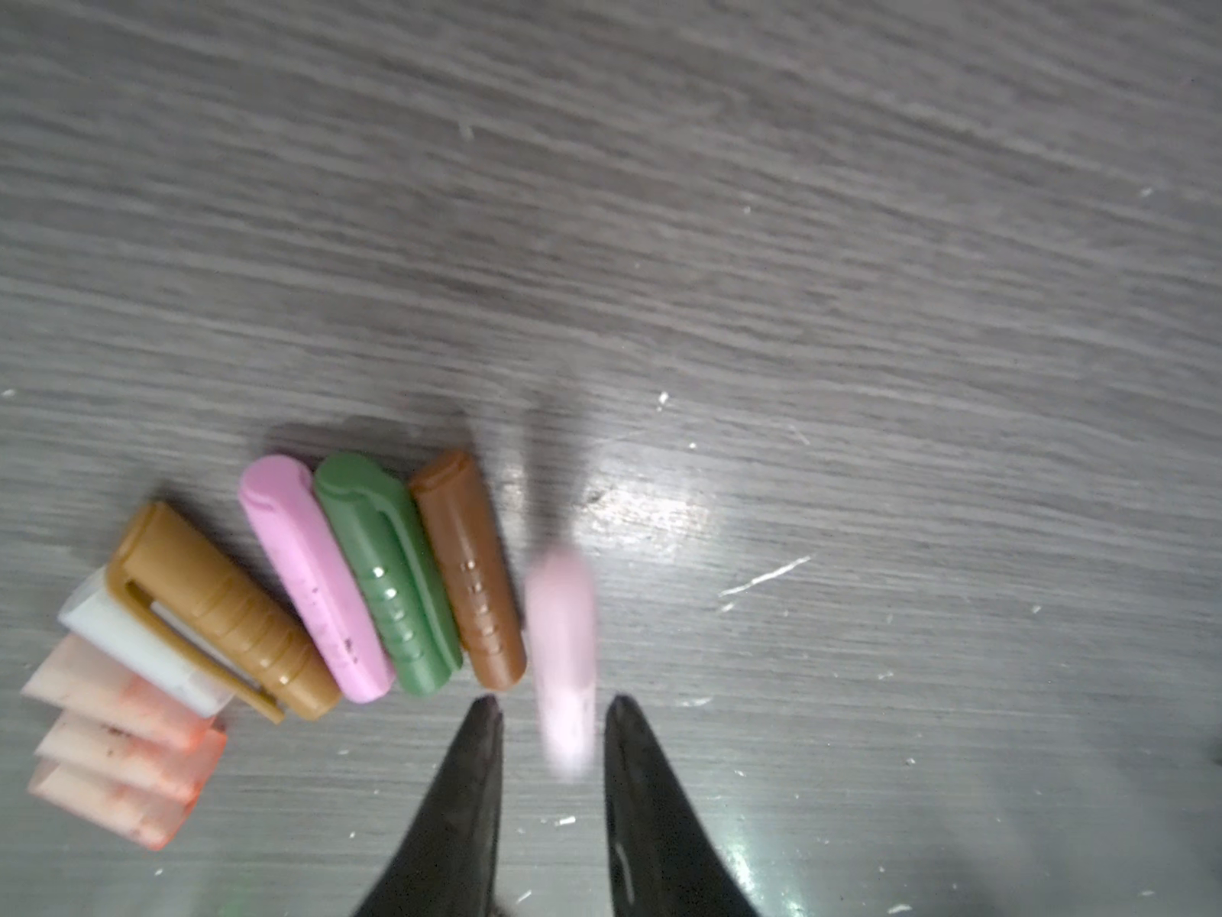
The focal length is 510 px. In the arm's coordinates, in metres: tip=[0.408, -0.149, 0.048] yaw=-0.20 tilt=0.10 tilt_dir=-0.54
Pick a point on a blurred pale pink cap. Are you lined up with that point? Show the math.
Blurred pale pink cap: pixel (562, 634)
Where the gripper would land: (534, 615)
Offset right in the picture ≈ 0.007 m
Offset up in the picture ≈ -0.004 m
Picture right, in the arm's axes = (cos(yaw), sin(yaw)) = (cos(-0.20), sin(-0.20)) = (0.980, -0.199)
Picture up, in the arm's axes = (-sin(yaw), cos(yaw)) = (0.199, 0.980)
Move = offset right · picture right + offset up · picture up = 0.007 · (0.980, -0.199) + (-0.004) · (0.199, 0.980) = (0.006, -0.005) m
Target = tip + move = (0.408, -0.149) + (0.006, -0.005) = (0.414, -0.154) m
Distance to move = √(0.006² + (-0.005)²) = 0.008 m
Lined up (within 0.02 m)? 0.008 < 0.02, so yes
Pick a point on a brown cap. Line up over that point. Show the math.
Brown cap: pixel (467, 572)
Where the gripper would land: (534, 615)
Offset right in the picture ≈ -0.013 m
Offset up in the picture ≈ 0.020 m
Picture right, in the arm's axes = (cos(yaw), sin(yaw)) = (cos(-0.20), sin(-0.20)) = (0.980, -0.199)
Picture up, in the arm's axes = (-sin(yaw), cos(yaw)) = (0.199, 0.980)
Move = offset right · picture right + offset up · picture up = -0.013 · (0.980, -0.199) + 0.020 · (0.199, 0.980) = (-0.009, 0.022) m
Target = tip + move = (0.408, -0.149) + (-0.009, 0.022) = (0.399, -0.127) m
Distance to move = √((-0.009)² + 0.022²) = 0.024 m
Lined up already (within 0.02 m)? 0.024 ≥ 0.02, so no
